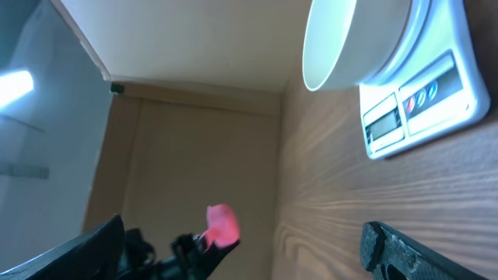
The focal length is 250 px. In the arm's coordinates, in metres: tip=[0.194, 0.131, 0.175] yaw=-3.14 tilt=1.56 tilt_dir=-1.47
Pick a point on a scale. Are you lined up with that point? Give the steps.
Scale: pixel (424, 96)
Where the gripper would land if lowered straight down: right of the picture
Error right in the picture ≈ 0.015 m (as if seen from straight overhead; perspective puts the point's pixel left of the landing spot)
Error up in the picture ≈ 0.161 m
Picture right, in the arm's axes = (cos(yaw), sin(yaw)) = (cos(-3.14), sin(-3.14)) = (-1.000, -0.002)
Picture up, in the arm's axes = (-sin(yaw), cos(yaw)) = (0.002, -1.000)
Move = error right · picture right + error up · picture up = 0.015 · (-1.000, -0.002) + 0.161 · (0.002, -1.000) = (-0.015, -0.161) m
New position = tip + move = (0.194, 0.131) + (-0.015, -0.161) = (0.179, -0.030) m
Length of the move = √((-0.015)² + (-0.161)²) = 0.162 m
Lined up (within 0.02 m)? 0.162 ≥ 0.02, so no
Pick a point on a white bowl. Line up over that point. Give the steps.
White bowl: pixel (355, 27)
Where the gripper would land if lowered straight down: right of the picture
Error right in the picture ≈ 0.063 m (as if seen from straight overhead; perspective puts the point's pixel left of the landing spot)
Error up in the picture ≈ 0.183 m
Picture right, in the arm's axes = (cos(yaw), sin(yaw)) = (cos(-3.14), sin(-3.14)) = (-1.000, -0.002)
Picture up, in the arm's axes = (-sin(yaw), cos(yaw)) = (0.002, -1.000)
Move = error right · picture right + error up · picture up = 0.063 · (-1.000, -0.002) + 0.183 · (0.002, -1.000) = (-0.063, -0.183) m
New position = tip + move = (0.194, 0.131) + (-0.063, -0.183) = (0.131, -0.052) m
Length of the move = √((-0.063)² + (-0.183)²) = 0.194 m
Lined up before the move (within 0.02 m)? 0.194 ≥ 0.02, so no
